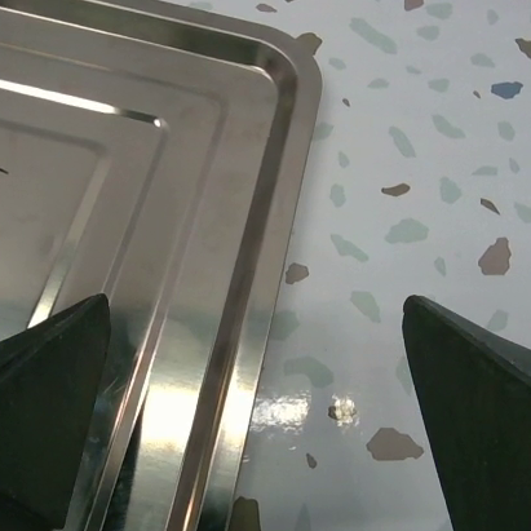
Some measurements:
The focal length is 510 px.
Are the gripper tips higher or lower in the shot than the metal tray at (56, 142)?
lower
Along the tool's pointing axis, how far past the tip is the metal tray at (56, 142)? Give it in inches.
~4.0 in
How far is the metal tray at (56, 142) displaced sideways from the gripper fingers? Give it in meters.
left by 0.091 m
